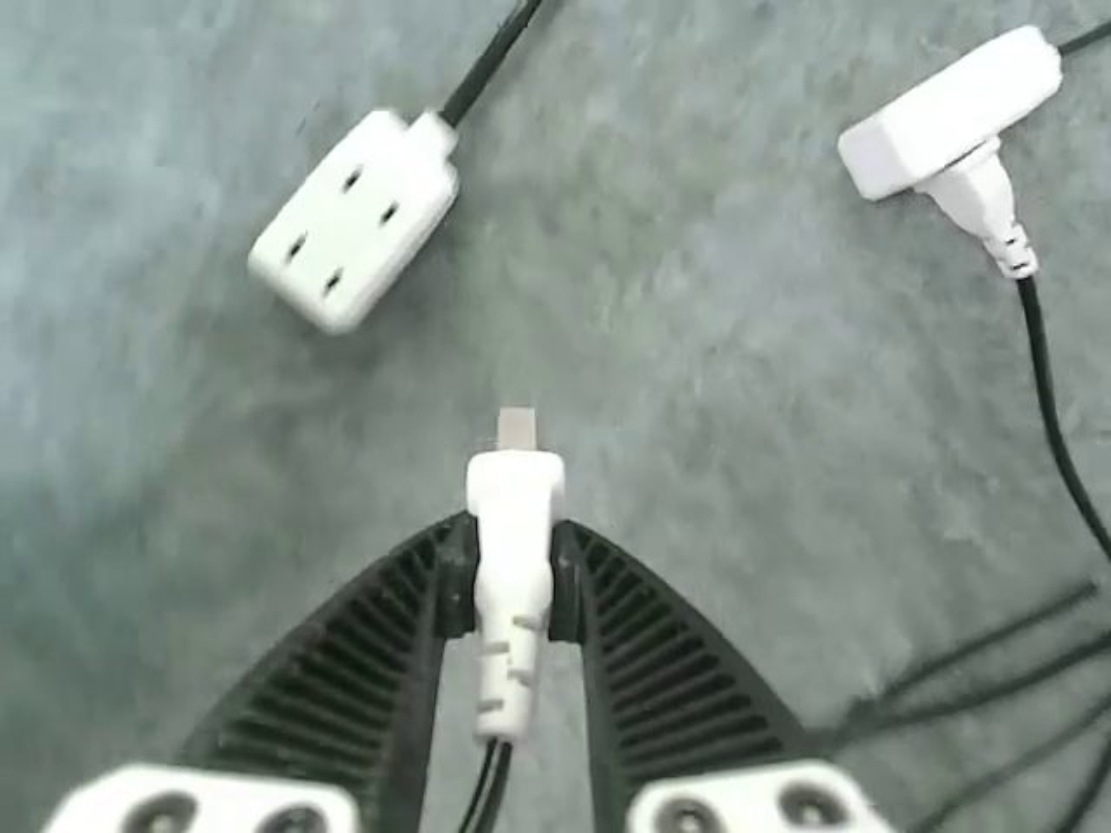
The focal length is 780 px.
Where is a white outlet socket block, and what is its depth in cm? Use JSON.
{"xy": [351, 219], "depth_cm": 19.4}
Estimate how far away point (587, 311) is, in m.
0.220
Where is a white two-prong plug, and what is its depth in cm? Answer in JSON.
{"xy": [514, 485], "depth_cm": 12.8}
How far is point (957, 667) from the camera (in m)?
0.238
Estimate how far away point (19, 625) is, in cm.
21.8
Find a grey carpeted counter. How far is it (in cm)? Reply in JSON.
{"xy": [729, 434], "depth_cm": 22.6}
